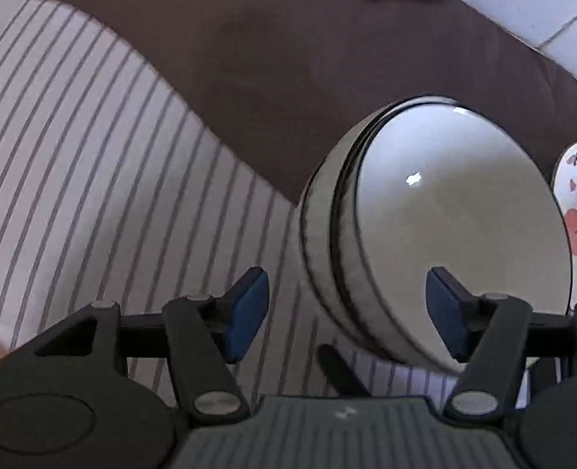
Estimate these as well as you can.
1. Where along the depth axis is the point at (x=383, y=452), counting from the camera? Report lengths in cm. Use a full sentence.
The range from the camera to the point at (x=383, y=452) is 5.4 centimeters.
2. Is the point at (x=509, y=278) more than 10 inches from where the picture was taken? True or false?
False
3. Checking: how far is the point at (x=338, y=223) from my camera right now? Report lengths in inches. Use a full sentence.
The point at (x=338, y=223) lies at roughly 5.9 inches from the camera.
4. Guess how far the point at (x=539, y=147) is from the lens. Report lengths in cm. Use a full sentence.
The point at (x=539, y=147) has a depth from the camera of 33.1 centimeters.
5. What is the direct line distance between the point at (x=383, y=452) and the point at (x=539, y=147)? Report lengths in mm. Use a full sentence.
The vector from the point at (x=383, y=452) to the point at (x=539, y=147) has a length of 361 millimeters.
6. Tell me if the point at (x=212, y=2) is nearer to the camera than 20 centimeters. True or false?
False
